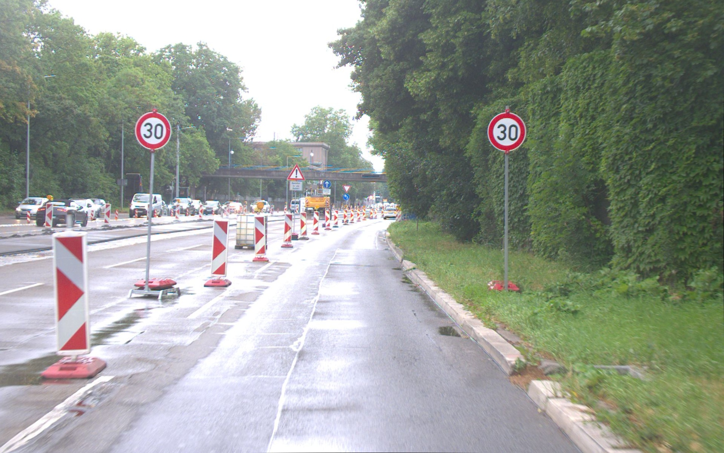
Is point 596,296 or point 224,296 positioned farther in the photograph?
point 224,296

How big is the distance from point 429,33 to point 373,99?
5.34 metres

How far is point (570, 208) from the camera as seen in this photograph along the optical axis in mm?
24410

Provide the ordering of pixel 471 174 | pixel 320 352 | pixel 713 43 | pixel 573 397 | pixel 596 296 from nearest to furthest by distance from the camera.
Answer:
pixel 573 397 → pixel 320 352 → pixel 596 296 → pixel 713 43 → pixel 471 174

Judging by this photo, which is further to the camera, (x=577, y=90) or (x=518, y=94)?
(x=518, y=94)

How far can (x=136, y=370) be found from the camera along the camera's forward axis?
1181cm

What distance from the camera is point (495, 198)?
3676cm

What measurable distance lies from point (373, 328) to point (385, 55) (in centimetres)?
2966

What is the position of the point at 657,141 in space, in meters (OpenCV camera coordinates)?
(4.75, -1.28, 20.57)

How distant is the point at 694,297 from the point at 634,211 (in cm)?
383

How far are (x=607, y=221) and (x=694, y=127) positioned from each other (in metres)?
4.32

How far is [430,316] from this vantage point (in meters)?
18.5

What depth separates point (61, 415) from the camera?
362 inches

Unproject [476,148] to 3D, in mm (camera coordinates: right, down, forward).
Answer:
(3345, -2093, 36871)

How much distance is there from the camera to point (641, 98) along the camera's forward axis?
2112 centimetres

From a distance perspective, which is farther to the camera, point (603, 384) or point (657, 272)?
point (657, 272)

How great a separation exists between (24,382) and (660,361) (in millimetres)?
5668

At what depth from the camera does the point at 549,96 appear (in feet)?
101

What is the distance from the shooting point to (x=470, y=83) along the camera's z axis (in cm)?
3907

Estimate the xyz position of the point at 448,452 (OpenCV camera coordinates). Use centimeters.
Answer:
(56, 144, 817)

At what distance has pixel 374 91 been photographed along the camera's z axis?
4495cm

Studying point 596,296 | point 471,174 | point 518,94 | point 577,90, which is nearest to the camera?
point 596,296

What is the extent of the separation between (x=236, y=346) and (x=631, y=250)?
9.35 meters
